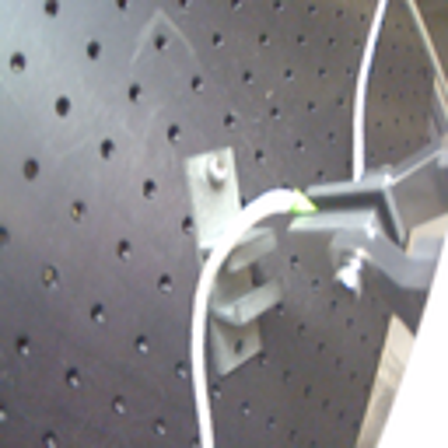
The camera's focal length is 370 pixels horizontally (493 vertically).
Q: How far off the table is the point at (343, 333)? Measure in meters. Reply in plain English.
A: Its height is 0.000 metres.
